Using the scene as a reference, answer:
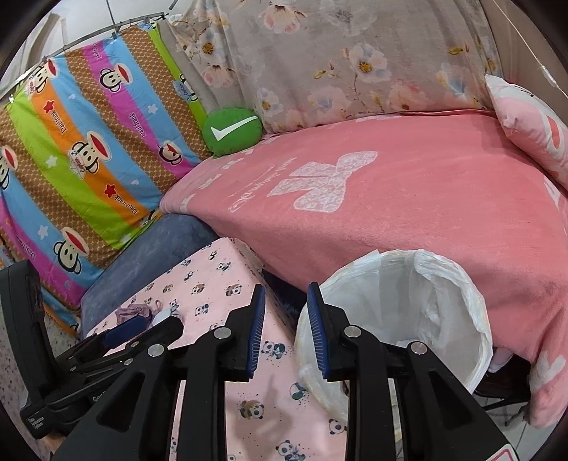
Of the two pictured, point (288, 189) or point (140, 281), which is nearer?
point (288, 189)

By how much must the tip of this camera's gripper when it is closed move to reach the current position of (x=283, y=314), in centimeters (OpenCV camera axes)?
(-0.5, 9.3, 23.7)

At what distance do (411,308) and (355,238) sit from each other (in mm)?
163

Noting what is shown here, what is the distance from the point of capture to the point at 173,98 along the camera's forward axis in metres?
0.922

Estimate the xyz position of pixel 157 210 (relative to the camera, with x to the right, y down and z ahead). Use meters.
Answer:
(-0.680, -0.154, 1.030)

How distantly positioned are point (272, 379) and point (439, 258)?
0.269m

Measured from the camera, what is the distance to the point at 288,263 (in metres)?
0.519

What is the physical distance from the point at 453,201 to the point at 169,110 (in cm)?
128.2

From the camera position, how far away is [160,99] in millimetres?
864

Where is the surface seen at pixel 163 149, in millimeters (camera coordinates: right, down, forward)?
(-636, -470, 957)

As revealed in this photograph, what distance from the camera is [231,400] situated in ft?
0.750

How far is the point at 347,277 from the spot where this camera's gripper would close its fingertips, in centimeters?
20.4

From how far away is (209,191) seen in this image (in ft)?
2.520

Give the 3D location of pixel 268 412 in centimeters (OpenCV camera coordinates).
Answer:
(-2.0, 20.9, 20.3)

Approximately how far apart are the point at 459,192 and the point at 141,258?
1007mm

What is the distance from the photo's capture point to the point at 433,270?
9.79 inches

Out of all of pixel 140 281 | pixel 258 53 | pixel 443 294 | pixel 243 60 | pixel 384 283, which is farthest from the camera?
pixel 243 60

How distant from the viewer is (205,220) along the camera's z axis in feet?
2.457

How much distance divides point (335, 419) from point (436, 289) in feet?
0.724

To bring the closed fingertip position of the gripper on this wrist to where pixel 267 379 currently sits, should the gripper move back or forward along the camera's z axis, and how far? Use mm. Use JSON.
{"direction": "forward", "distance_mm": 112}

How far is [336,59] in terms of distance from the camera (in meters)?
0.630

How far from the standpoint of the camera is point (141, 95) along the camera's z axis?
2.536 feet

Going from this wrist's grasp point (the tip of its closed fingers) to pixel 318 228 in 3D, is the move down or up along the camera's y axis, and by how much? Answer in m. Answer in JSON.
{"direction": "up", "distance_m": 0.055}

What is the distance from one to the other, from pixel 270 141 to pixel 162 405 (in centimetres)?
112.6

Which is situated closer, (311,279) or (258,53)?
(311,279)

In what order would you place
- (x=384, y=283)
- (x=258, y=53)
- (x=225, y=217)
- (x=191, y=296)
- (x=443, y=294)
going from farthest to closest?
(x=258, y=53)
(x=225, y=217)
(x=191, y=296)
(x=384, y=283)
(x=443, y=294)
